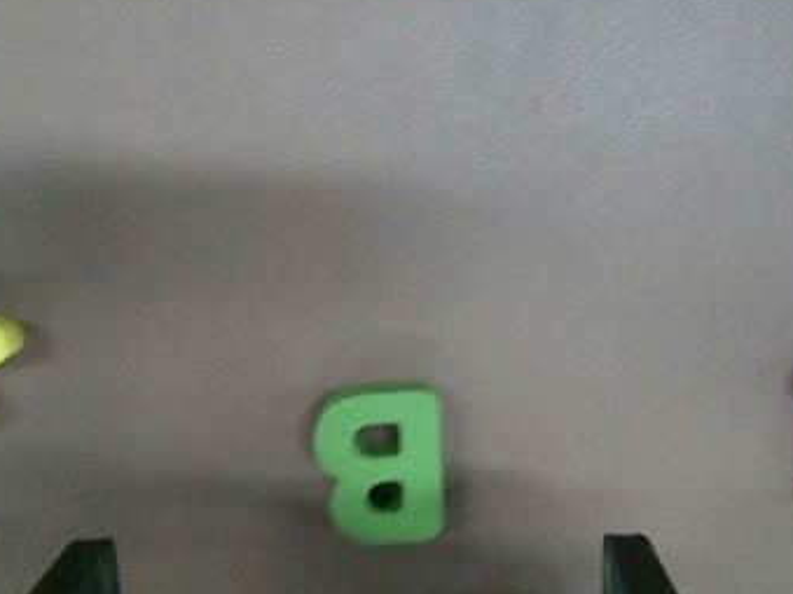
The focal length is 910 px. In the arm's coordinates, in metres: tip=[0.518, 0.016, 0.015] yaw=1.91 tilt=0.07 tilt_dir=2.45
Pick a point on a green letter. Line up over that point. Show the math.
Green letter: pixel (377, 438)
Where the gripper would land: (361, 523)
Error right in the picture ≈ 0.003 m
Error up in the picture ≈ 0.016 m
Picture right, in the arm's axes = (cos(yaw), sin(yaw)) = (cos(1.91), sin(1.91)) = (-0.333, 0.943)
Picture up, in the arm's axes = (-sin(yaw), cos(yaw)) = (-0.943, -0.333)
Move = error right × picture right + error up × picture up = 0.003 × (-0.333, 0.943) + 0.016 × (-0.943, -0.333) = (-0.016, -0.002) m
Target = tip + move = (0.518, 0.016) + (-0.016, -0.002) = (0.502, 0.014) m
Length of the move = √((-0.016)² + (-0.002)²) = 0.016 m
Lined up before the move (within 0.02 m)? 0.016 < 0.02, so yes
